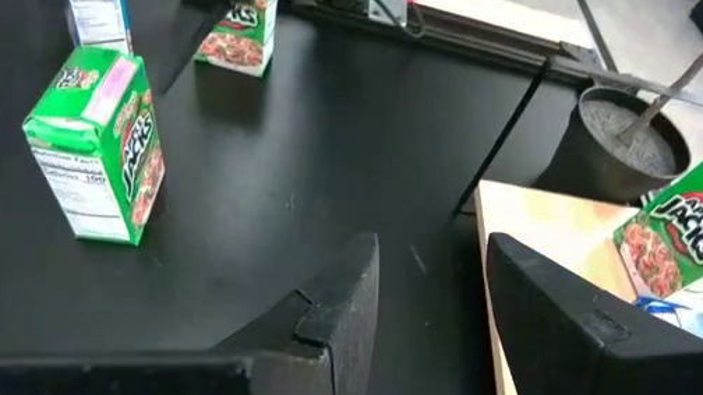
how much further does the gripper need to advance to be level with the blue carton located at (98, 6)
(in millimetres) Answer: 319
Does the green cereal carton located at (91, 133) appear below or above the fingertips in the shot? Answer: above
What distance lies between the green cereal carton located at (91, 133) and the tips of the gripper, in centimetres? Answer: 23.4
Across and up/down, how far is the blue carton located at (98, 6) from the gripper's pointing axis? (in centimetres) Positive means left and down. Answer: [+27.3, -6.2]
